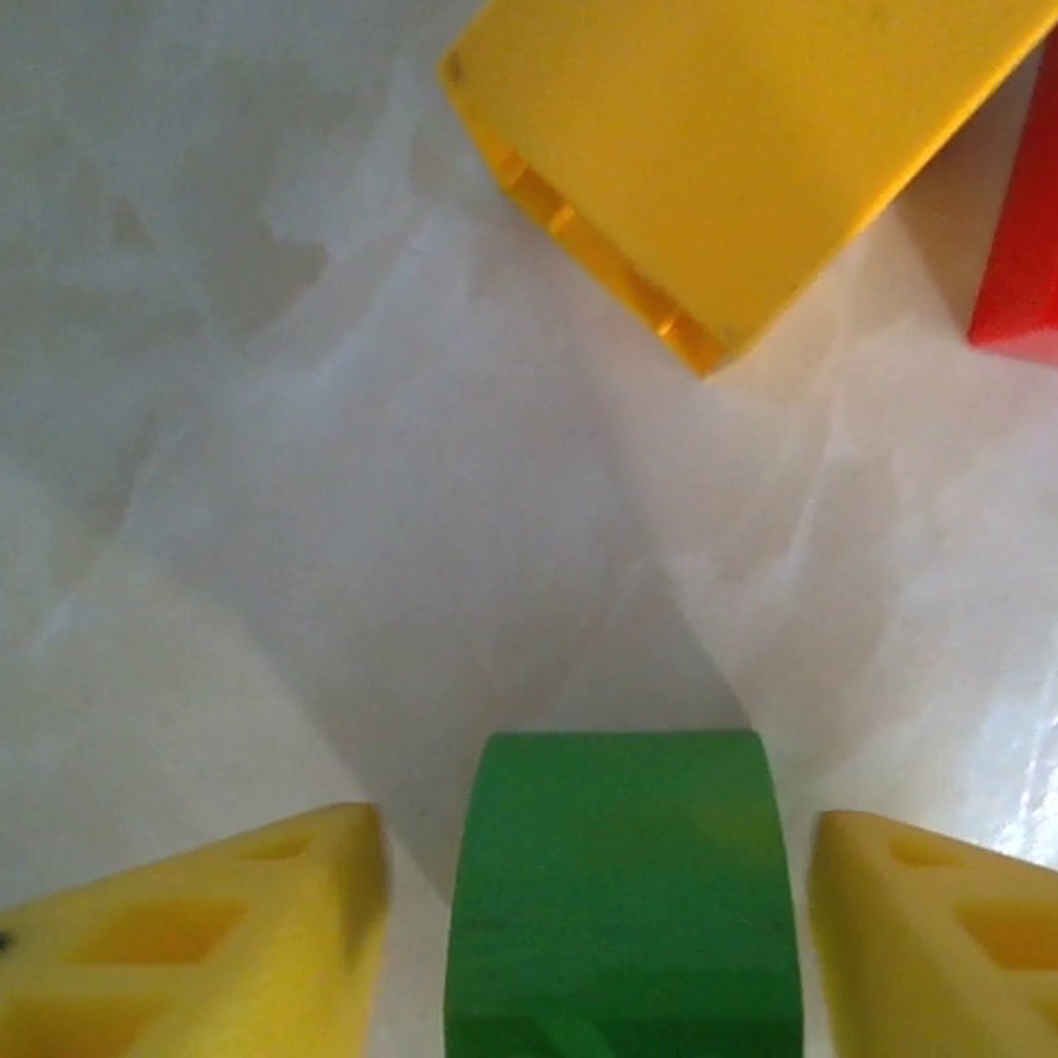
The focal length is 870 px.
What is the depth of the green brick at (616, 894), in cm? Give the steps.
Actual size: about 3.1 cm
Edge pixels: (455, 894), (790, 894)
Apparent size = 790 - 455 = 335 px
Distance = focal length * actual size / apparent size = 870 * 3.1 / 335 = 8.1 cm
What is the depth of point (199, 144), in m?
0.10
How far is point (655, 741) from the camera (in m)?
0.10
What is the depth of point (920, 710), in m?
0.10
